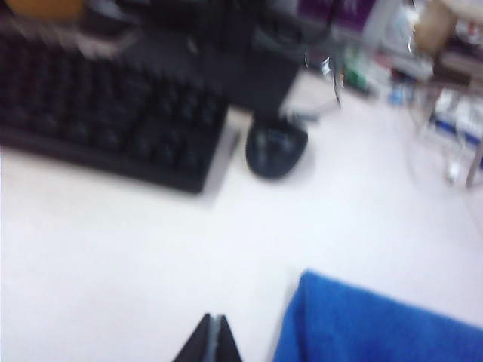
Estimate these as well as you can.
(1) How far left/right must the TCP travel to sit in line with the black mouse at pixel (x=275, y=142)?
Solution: Approximately 3.4 centimetres right.
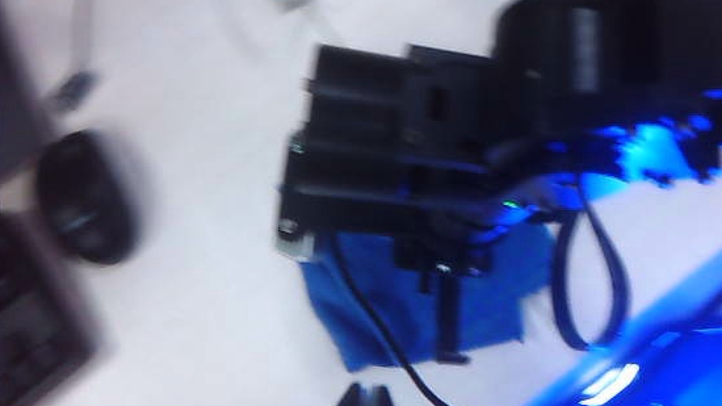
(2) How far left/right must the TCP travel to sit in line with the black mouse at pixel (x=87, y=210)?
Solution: Approximately 24.0 centimetres left.
